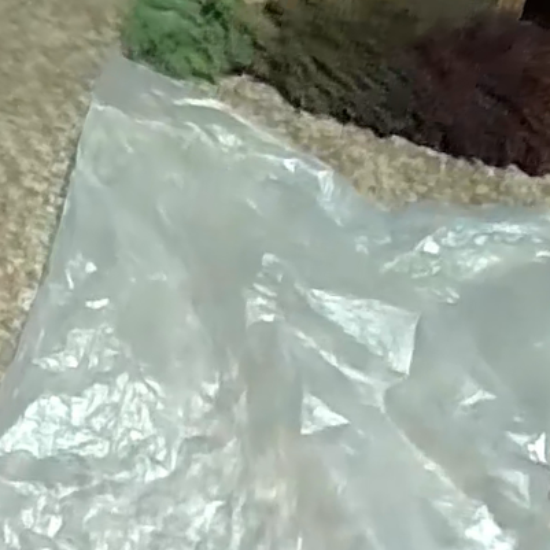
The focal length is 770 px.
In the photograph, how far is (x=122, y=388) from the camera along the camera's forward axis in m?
0.437

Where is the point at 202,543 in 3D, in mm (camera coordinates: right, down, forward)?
(-38, 140, 416)

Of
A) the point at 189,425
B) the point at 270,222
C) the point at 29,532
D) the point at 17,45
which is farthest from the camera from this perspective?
the point at 17,45

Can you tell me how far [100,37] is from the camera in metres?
0.681

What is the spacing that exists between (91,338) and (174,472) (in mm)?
89

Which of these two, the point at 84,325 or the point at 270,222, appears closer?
the point at 84,325

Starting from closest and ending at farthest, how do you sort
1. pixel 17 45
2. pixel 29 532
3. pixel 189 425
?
pixel 29 532 < pixel 189 425 < pixel 17 45

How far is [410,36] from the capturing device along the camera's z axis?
1.939ft

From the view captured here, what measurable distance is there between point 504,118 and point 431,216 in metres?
0.106

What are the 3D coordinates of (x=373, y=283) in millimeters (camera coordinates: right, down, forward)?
(66, 5, 517)

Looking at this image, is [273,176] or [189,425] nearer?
[189,425]

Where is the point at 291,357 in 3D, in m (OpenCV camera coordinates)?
(0.009, 0.048, 0.457)

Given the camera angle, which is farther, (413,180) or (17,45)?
(17,45)

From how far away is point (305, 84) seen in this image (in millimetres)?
620

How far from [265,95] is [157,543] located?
0.375 metres

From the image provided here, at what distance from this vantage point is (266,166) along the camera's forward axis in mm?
527

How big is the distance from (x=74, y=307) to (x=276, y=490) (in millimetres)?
155

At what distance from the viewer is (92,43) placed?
2.224ft

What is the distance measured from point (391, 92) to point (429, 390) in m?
0.258

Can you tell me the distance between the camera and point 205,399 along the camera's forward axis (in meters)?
0.449

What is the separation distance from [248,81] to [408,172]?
0.522 ft

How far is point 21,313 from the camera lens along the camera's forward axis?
49.9 cm

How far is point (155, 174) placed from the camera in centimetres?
50.6
